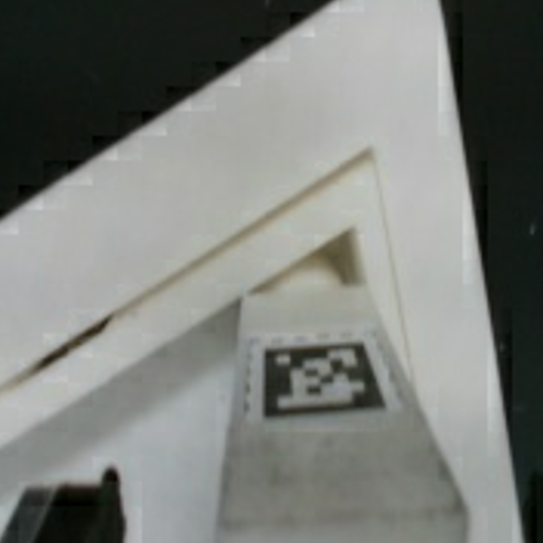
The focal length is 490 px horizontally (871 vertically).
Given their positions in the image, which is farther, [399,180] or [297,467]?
[399,180]

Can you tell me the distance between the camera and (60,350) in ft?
0.402

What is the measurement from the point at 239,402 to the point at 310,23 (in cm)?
5.6

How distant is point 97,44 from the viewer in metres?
0.139

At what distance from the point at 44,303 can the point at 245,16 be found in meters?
0.067

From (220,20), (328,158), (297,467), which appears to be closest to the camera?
(297,467)

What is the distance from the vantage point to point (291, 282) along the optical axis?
122 millimetres

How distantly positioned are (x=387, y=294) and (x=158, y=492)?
8.0 cm

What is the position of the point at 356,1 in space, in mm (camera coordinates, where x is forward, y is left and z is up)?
(111, -20, 35)

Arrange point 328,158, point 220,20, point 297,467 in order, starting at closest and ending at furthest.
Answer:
point 297,467
point 328,158
point 220,20

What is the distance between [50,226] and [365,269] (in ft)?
0.245

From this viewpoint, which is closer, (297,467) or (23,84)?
(297,467)

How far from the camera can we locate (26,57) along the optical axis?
0.457 feet

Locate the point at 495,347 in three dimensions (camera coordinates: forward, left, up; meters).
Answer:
(0.151, -0.071, -0.013)

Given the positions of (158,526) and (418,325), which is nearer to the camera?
(418,325)

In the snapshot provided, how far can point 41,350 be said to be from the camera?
12.1 centimetres

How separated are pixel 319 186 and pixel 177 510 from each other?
0.077 meters

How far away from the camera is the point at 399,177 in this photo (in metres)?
0.115

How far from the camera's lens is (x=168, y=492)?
0.504 feet

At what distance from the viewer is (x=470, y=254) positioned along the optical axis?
11.7 centimetres

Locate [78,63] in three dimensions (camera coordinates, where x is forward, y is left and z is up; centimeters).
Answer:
(14.0, 5.4, 3.3)

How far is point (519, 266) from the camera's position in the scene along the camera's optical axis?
148 mm

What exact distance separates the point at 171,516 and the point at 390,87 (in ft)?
0.324
